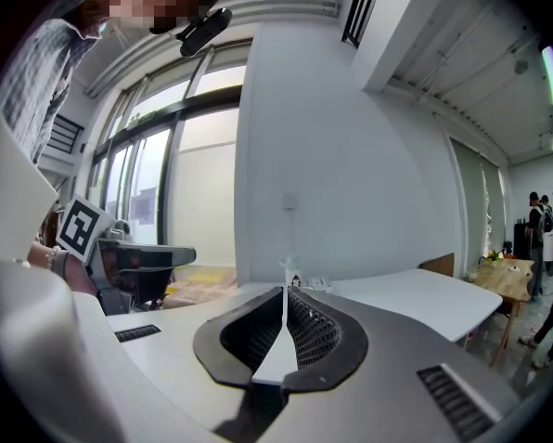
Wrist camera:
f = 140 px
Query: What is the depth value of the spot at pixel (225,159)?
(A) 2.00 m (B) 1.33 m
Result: B
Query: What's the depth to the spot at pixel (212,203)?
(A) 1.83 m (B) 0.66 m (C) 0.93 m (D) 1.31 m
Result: D
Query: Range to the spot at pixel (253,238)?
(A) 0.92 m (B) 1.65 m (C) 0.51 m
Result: A
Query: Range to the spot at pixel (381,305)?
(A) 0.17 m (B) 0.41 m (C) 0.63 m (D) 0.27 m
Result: B
